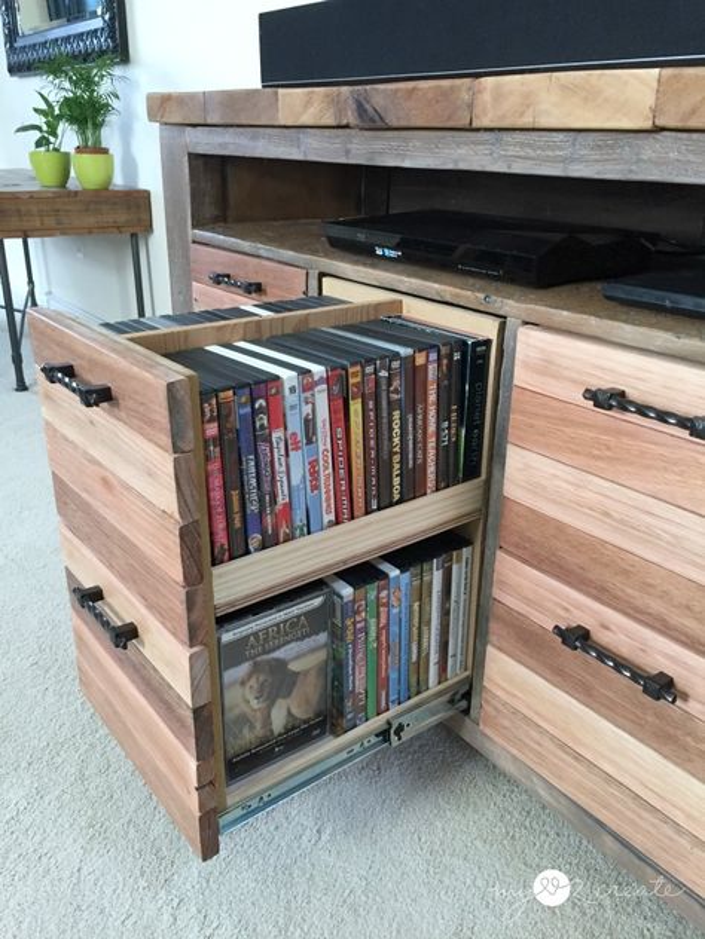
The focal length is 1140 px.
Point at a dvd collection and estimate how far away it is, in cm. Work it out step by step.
Pixel: (335, 425)
Edges: (207, 467), (487, 375)
Size in the image = sqrt((487 - 207)**2 + (467 - 375)**2) = 295 px
Actual size ~ 30.6 cm
Distance = focal length * actual size / size in the image = 1140 * 30.6 / 295 = 118.3 cm
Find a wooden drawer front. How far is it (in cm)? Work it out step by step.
Pixel: (153, 728)
Edges: (70, 574), (216, 853)
Size in the image = sqrt((216 - 70)**2 + (853 - 574)**2) = 315 px
Actual size ~ 34.7 cm
Distance = focal length * actual size / size in the image = 1140 * 34.7 / 315 = 125.6 cm
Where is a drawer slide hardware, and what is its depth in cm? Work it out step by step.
Pixel: (347, 755)
Edges: (219, 823), (469, 693)
Size in the image = sqrt((469 - 219)**2 + (823 - 693)**2) = 282 px
Actual size ~ 32.5 cm
Distance = focal length * actual size / size in the image = 1140 * 32.5 / 282 = 131.4 cm
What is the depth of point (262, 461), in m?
1.14
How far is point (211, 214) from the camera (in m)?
1.70
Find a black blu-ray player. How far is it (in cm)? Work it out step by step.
Pixel: (493, 245)
Edges: (326, 231), (647, 260)
Size in the image = sqrt((647 - 326)**2 + (260 - 231)**2) = 322 px
Actual size ~ 37.3 cm
Distance = focal length * actual size / size in the image = 1140 * 37.3 / 322 = 132.1 cm
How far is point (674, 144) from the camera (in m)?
1.04
